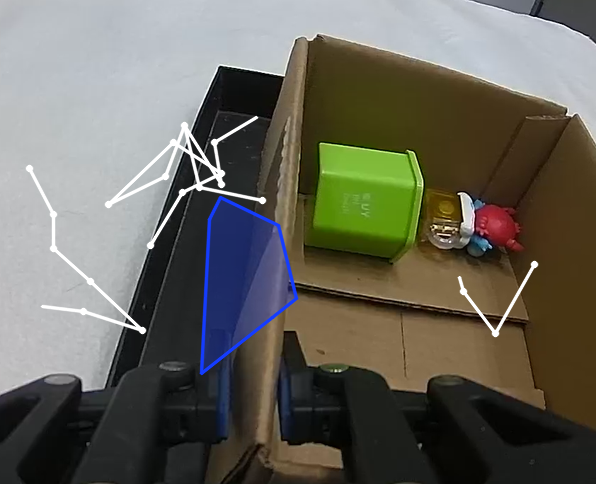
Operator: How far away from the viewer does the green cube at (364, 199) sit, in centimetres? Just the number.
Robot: 23.8
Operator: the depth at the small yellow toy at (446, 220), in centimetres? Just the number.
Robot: 27.5
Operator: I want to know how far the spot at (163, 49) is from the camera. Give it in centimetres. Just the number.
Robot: 39.3
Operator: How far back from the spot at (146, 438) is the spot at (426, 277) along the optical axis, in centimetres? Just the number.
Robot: 19.6
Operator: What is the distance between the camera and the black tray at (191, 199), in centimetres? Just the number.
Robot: 28.8
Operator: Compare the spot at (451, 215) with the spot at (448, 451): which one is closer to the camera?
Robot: spot at (448, 451)
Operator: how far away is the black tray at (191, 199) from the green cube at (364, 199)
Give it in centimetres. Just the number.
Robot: 10.2
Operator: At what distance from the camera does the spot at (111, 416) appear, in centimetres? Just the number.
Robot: 7.7
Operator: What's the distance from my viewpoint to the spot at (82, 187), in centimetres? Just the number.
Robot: 28.0
